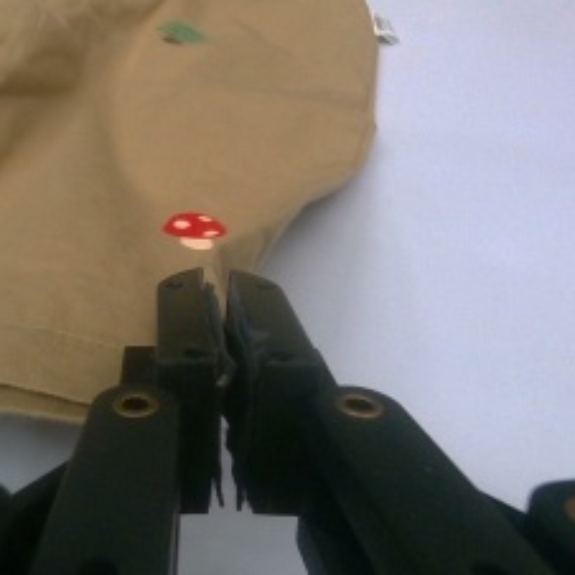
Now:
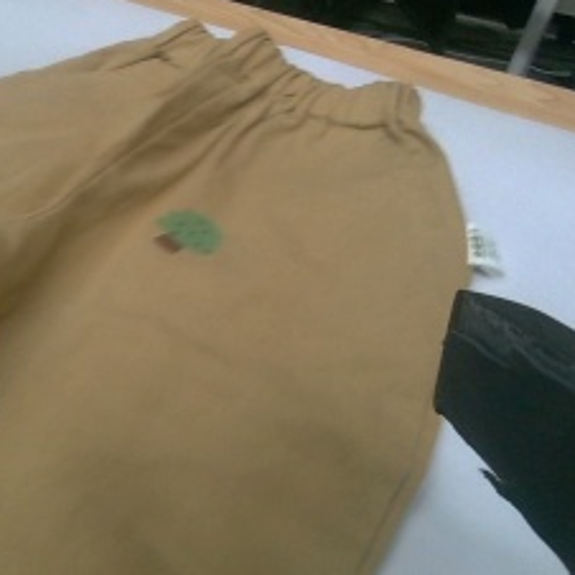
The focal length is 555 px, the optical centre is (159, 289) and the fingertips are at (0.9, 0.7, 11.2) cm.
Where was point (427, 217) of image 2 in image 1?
[344, 8]
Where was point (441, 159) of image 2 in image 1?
out of view
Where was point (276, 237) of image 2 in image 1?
[245, 31]
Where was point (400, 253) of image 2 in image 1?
[330, 31]
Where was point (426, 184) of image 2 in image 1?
out of view
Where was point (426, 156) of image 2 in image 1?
out of view
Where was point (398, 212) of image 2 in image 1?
[323, 6]
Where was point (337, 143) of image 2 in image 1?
out of view
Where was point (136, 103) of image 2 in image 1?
out of view
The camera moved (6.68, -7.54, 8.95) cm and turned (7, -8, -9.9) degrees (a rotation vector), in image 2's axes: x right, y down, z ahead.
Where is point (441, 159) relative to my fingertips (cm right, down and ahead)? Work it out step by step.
In image 1: out of view, so can't triangulate
Estimated depth ≈ 26.0 cm
Right of the camera = (x − centre x) × depth / focal length = (441 − 159) × 26.0 / 555 = 13.2 cm
Down from the camera = (y − centre y) × depth / focal length = (159 − 289) × 26.0 / 555 = -6.1 cm
Offset = (right, down, depth) − fingertips = (13.2, -6.1, 26.0) − (0.9, 0.7, 11.2) = (12.3, -6.8, 14.8) cm
Would closing now pinch that exact spot? no
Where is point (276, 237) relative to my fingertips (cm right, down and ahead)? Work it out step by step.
In image 1: (245, 31)
Lens distortion: small
Without the rotation = (245, 31) rotated by (-7, 8, 9.9) degrees = (358, 126)
Parallax in y = 126 − 237 = -111 px
Pixels from centre = 126 − 289 = -163 px
Depth = (focal length × move down − pixels from centre × move ahead) / parallax = (555 × (-7.54) − (-163) × 8.95) / (-111) = (-4184.7 − (-1458.85)) / (-111) = -2725.85 / (-111) = 24.6 cm
Right of the camera = (x − centre x) × depth / focal length = (276 − 159) × 24.6 / 555 = 5.2 cm
Down from the camera = (y − centre y) × depth / focal length = (237 − 289) × 24.6 / 555 = -2.3 cm
Offset = (right, down, depth) − fingertips = (5.2, -2.3, 24.6) − (0.9, 0.7, 11.2) = (4.3, -3.0, 13.4) cm
Would closing now pinch that exact spot? no
